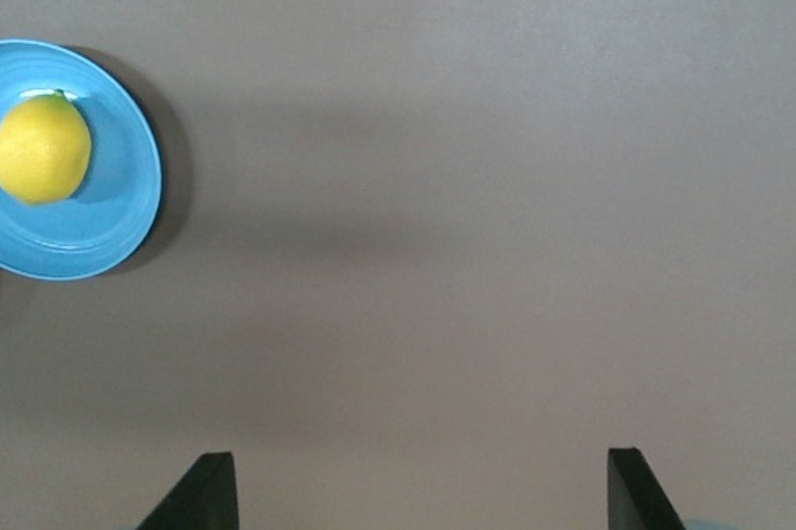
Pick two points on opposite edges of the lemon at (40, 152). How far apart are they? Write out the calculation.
Physical span: about 8.0 cm
Edge pixels: (27, 100), (53, 201)
Apparent span = sqrt((53 - 27)^2 + (201 - 100)^2) = 104 px
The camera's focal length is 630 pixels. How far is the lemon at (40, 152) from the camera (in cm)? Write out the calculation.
Distance from the camera = focal length * physical span / apparent span = 630 * 8.0 / 104 = 48.5 cm
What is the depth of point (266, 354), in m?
0.581
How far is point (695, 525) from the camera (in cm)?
62.2
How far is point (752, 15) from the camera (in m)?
0.492
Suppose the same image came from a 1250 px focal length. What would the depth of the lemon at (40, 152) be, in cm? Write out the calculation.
Distance from the camera = focal length * physical span / apparent span = 1250 * 8.0 / 104 = 96.2 cm
